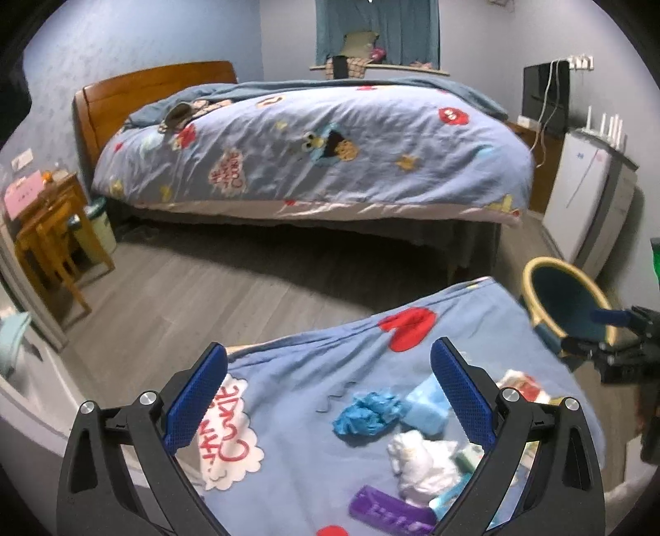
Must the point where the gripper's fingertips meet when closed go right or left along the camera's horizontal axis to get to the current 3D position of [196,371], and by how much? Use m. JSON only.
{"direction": "left", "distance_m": 0.050}

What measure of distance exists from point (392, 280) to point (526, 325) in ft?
1.55

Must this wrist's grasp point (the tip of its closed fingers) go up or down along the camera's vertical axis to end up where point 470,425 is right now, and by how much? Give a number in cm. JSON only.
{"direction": "down", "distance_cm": 1.8}

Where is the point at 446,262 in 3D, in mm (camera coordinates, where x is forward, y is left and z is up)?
(822, -405, 33)

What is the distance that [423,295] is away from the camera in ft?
2.35

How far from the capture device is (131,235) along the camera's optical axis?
109.5 centimetres

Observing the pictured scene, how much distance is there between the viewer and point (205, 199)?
0.77 metres

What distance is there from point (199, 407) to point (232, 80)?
3.04m

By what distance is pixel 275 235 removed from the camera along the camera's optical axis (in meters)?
0.97

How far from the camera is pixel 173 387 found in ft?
0.23

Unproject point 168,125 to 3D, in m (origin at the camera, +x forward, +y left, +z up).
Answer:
(0.739, 0.651, 0.588)

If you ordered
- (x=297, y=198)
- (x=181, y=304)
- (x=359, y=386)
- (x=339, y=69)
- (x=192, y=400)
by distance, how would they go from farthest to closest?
(x=339, y=69) > (x=181, y=304) > (x=297, y=198) > (x=359, y=386) > (x=192, y=400)

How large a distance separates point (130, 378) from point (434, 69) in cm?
349.2

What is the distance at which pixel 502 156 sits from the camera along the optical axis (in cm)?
39.1

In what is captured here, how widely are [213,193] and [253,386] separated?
68.6cm

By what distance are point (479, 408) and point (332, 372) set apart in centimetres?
25.3

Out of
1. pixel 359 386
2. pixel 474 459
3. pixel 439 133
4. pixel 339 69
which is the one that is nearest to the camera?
pixel 474 459

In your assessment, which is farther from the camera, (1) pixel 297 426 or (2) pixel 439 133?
(2) pixel 439 133

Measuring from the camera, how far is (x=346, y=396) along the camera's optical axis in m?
0.28

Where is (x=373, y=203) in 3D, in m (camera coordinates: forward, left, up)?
(0.565, -0.099, 0.159)

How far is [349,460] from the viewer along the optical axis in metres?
0.22

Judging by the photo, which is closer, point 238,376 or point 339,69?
point 238,376

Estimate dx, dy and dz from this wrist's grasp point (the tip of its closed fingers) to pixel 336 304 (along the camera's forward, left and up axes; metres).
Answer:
(0.576, -0.019, -0.054)

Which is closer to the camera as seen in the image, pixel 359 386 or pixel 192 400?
pixel 192 400

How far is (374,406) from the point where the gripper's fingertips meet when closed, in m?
0.16

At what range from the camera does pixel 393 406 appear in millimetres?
245

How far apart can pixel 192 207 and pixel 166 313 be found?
0.39 meters
